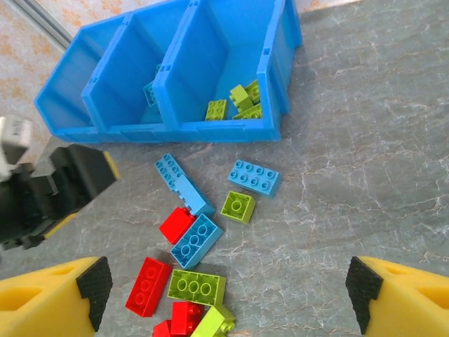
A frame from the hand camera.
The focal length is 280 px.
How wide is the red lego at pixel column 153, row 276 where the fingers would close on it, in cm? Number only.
3.7
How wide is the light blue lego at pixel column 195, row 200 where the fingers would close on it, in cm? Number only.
2.6
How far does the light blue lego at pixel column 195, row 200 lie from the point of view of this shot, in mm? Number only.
358
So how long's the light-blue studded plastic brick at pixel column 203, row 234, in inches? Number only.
2.6
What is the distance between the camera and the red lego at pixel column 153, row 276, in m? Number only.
0.341
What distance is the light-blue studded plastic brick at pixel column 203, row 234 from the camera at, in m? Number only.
0.341
